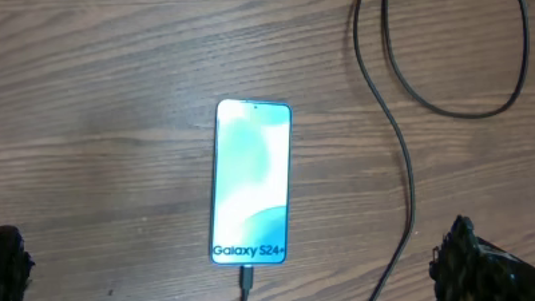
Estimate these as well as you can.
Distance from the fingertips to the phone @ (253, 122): 337 millimetres.
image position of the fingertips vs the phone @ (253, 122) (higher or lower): Lower.
